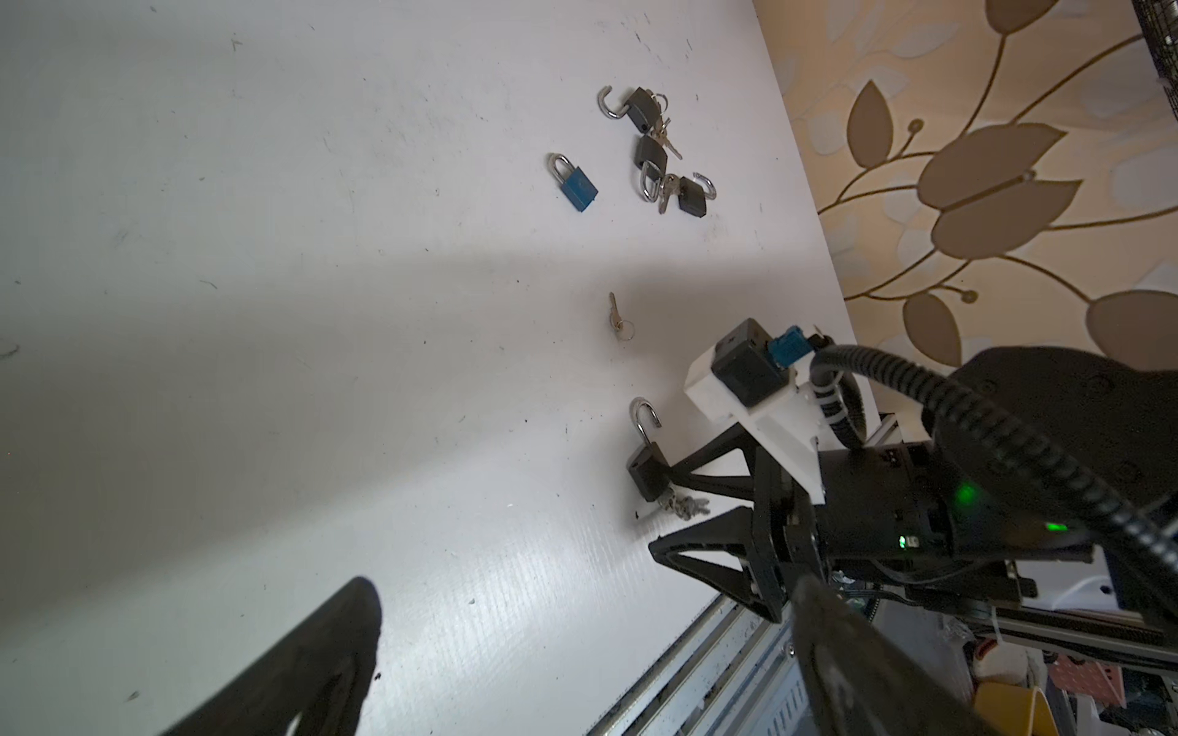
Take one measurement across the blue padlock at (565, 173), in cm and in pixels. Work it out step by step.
Actual size ≈ 4.6 cm
Edges: (551, 155), (590, 203)
Size in pixels = √((590 − 551)² + (203 − 155)²) = 62 px
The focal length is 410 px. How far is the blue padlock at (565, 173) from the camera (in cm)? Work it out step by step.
Depth = focal length × actual size / size in pixels = 410 × 4.6 / 62 = 30.4 cm
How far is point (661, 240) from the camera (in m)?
0.377
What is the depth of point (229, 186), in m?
0.192
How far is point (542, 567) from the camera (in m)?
0.248
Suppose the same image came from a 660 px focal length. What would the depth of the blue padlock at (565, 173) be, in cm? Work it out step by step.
Depth = focal length × actual size / size in pixels = 660 × 4.6 / 62 = 49.0 cm
